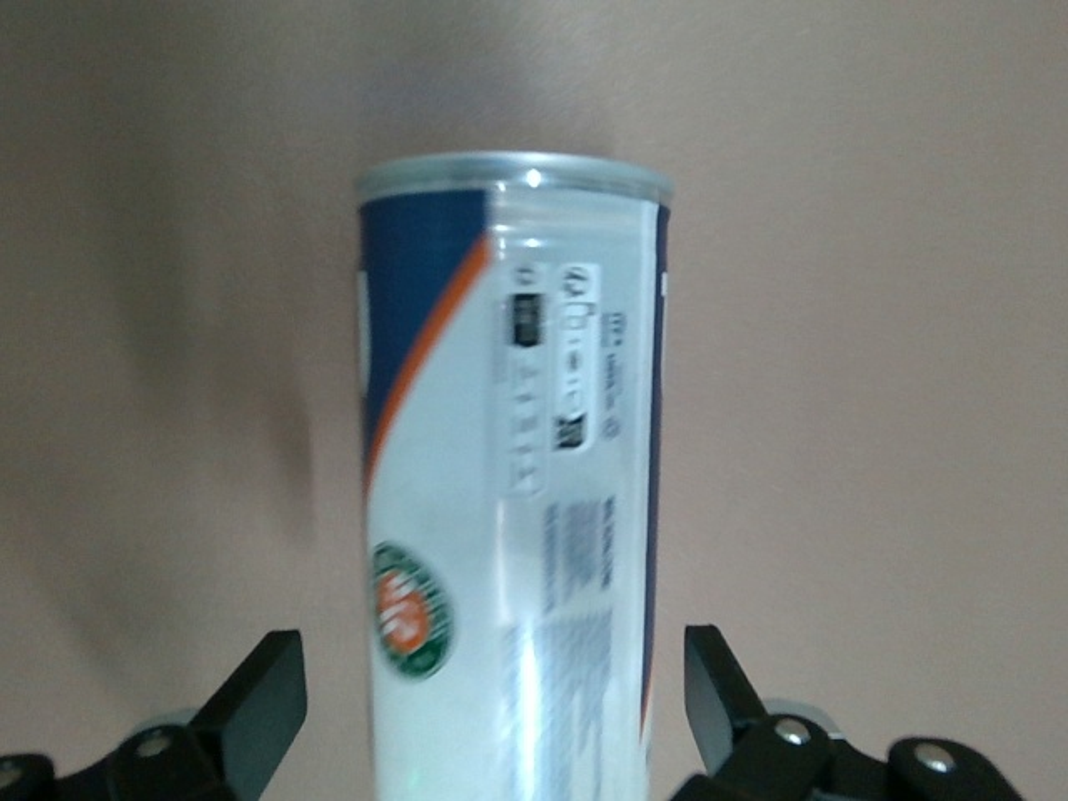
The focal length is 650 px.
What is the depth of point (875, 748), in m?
0.229
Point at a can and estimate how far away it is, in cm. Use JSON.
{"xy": [509, 484], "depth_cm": 12.6}
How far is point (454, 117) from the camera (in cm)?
18.9
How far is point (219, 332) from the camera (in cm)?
18.6
